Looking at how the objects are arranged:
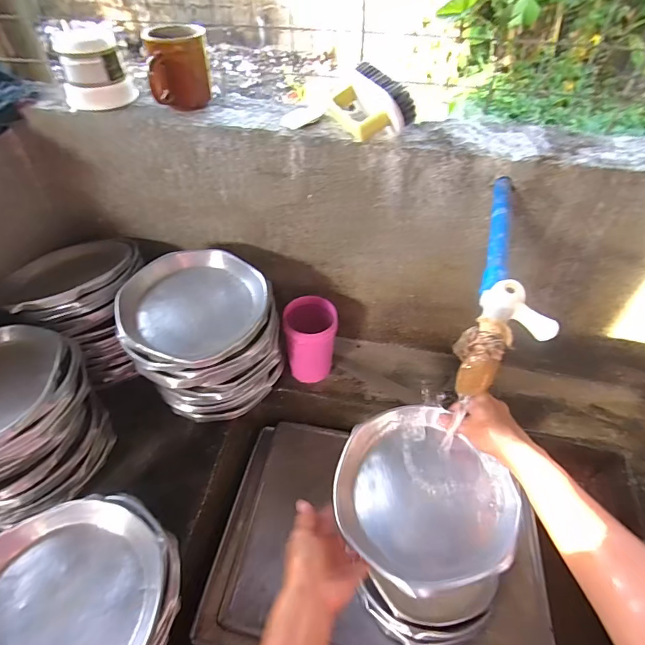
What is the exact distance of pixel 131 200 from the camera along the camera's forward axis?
0.666 meters

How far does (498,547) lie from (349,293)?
1.394ft

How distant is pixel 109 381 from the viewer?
27.10 inches

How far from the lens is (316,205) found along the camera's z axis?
2.005ft

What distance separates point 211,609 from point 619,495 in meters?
0.624

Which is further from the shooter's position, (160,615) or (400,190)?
(400,190)

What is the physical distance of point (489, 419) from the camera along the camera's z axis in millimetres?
460

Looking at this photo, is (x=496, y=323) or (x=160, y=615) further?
(x=160, y=615)

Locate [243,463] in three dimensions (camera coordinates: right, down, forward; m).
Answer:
(-0.138, 0.248, 0.729)

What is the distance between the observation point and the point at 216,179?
607 mm

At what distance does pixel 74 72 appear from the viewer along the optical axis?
21.13 inches

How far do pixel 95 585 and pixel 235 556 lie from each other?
242 millimetres

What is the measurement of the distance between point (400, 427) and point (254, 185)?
397 mm

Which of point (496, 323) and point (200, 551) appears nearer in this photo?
point (496, 323)

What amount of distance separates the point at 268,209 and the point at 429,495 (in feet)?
1.479

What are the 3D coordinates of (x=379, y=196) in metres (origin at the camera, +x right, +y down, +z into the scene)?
(0.079, -0.176, 0.575)

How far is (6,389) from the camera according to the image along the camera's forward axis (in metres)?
0.517

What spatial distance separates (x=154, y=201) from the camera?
25.81 inches

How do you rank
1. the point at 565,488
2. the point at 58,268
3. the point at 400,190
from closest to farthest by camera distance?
the point at 565,488 → the point at 400,190 → the point at 58,268

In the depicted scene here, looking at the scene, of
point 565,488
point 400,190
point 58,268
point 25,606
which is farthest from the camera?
point 58,268

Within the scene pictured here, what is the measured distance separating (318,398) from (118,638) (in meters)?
0.411

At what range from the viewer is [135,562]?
0.463 m

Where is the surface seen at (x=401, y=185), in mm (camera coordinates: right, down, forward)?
(107, -185, 557)
